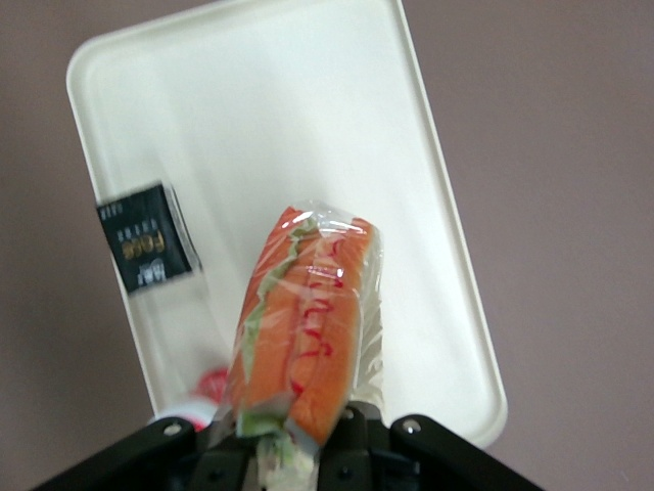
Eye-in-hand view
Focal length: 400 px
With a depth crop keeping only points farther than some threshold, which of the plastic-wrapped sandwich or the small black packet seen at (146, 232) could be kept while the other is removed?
the small black packet
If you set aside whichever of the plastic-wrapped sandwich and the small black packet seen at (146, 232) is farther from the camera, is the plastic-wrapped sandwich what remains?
yes
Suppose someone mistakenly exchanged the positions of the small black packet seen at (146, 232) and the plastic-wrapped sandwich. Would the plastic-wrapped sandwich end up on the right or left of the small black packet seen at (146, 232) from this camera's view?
left
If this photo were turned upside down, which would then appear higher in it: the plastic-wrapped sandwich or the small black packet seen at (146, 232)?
the plastic-wrapped sandwich
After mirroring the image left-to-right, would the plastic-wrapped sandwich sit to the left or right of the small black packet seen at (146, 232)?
left
